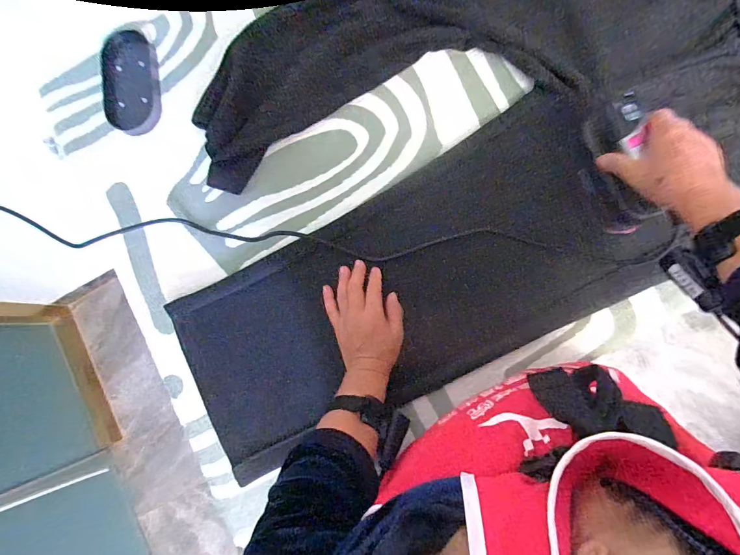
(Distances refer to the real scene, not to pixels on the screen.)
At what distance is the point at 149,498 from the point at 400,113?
4.529 ft

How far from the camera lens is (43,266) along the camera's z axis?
4.098ft

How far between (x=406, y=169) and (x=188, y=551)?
4.228 feet

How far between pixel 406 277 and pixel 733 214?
1.132 feet

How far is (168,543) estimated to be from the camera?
1137 mm

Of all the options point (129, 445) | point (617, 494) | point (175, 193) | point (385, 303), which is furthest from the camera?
point (129, 445)

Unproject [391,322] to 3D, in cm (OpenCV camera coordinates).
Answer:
(2.9, 6.0, 51.0)

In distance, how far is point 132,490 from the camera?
1.164 m

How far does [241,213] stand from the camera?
22.53 inches

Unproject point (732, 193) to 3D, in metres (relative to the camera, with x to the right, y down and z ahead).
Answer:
(0.342, -0.079, 0.357)

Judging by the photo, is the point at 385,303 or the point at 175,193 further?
the point at 175,193

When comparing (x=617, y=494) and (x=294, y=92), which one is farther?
(x=294, y=92)

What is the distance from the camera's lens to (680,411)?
1097 mm

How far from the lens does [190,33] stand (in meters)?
0.613

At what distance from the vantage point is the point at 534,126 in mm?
521

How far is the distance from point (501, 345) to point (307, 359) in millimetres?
280

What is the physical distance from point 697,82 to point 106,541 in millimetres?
1700

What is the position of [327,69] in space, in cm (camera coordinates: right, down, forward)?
(-6.4, -31.4, 57.1)

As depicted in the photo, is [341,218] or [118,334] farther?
[118,334]

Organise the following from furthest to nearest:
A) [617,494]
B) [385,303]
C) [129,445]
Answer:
[129,445] > [385,303] > [617,494]

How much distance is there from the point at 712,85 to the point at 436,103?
36.3cm

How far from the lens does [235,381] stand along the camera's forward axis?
0.540 metres

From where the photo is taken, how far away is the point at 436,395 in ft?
1.698
